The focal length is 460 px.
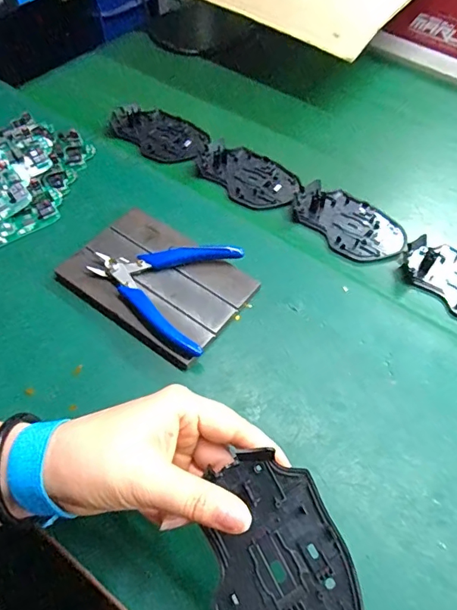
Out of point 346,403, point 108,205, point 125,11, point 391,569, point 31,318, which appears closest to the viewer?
point 391,569

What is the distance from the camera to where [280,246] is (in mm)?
432

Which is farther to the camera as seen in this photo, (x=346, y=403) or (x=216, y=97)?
(x=216, y=97)

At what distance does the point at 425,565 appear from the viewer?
0.927 feet

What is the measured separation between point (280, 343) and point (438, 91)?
0.462m

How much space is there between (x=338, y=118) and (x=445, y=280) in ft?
0.845

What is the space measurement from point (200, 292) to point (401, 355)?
174mm

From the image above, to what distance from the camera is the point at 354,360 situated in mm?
361

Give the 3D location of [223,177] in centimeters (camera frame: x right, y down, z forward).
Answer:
(-0.5, -13.7, 49.2)

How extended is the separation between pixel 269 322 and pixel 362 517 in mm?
161

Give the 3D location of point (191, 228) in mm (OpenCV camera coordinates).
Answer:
(-34, -72, 435)

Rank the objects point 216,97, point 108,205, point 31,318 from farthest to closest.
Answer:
point 216,97 → point 108,205 → point 31,318

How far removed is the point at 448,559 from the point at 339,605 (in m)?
0.096

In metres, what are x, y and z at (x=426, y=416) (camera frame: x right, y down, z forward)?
(0.150, 0.084, 0.334)

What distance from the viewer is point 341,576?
241 millimetres

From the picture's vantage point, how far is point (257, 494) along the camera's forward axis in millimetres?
252

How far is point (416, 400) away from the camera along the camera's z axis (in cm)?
34.2

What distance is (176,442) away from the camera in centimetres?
25.1

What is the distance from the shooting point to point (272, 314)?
38.5cm

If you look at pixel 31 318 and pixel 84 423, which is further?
pixel 31 318

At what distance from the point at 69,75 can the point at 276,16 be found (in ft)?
0.876

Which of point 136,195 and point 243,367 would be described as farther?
point 136,195

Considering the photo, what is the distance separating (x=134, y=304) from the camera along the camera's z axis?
0.369 m
